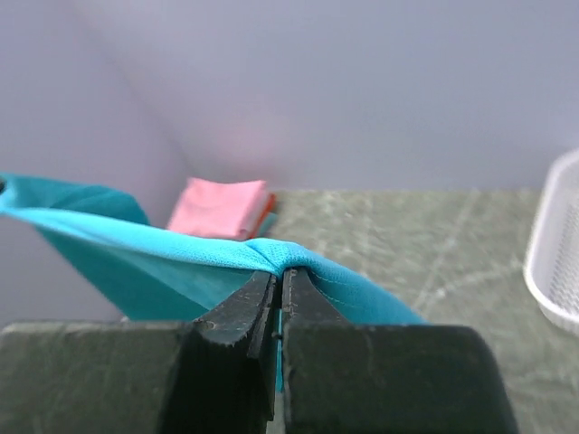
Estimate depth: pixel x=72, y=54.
~0.832 m
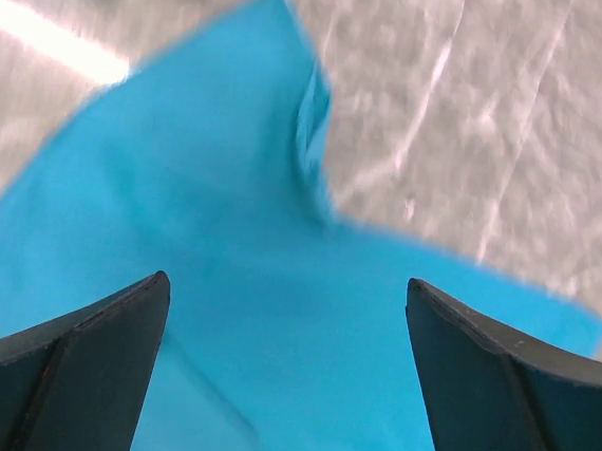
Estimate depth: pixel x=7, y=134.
~0.226 m
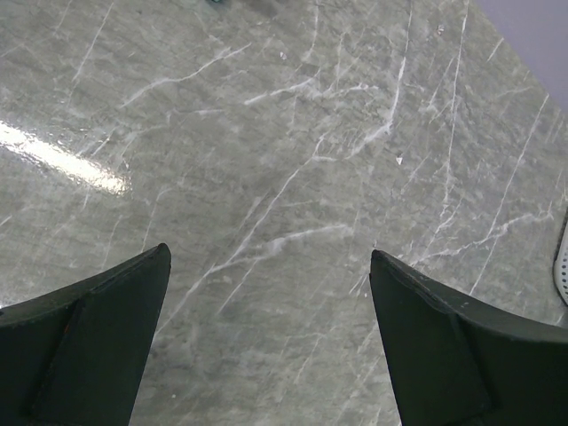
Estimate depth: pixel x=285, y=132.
~0.329 m
